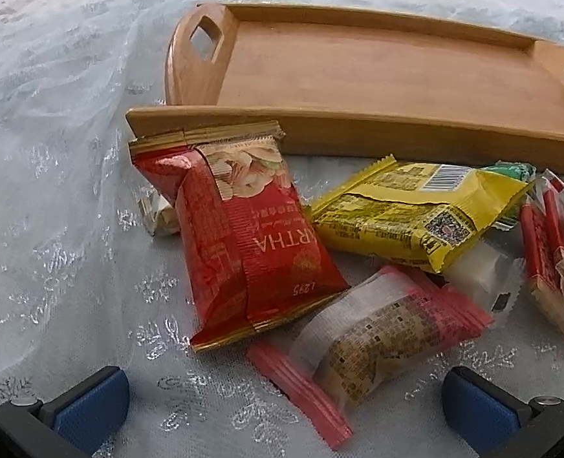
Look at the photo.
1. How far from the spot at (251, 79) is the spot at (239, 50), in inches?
~2.5 in
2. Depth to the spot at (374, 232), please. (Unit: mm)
Roughly 164 mm.
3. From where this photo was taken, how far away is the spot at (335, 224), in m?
Estimated at 0.179 m.
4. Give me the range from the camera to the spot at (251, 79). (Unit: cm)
Estimated at 32.4 cm.
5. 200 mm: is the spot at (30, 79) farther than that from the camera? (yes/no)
yes
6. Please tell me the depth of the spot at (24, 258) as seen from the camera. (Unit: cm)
I'd say 18.4 cm.
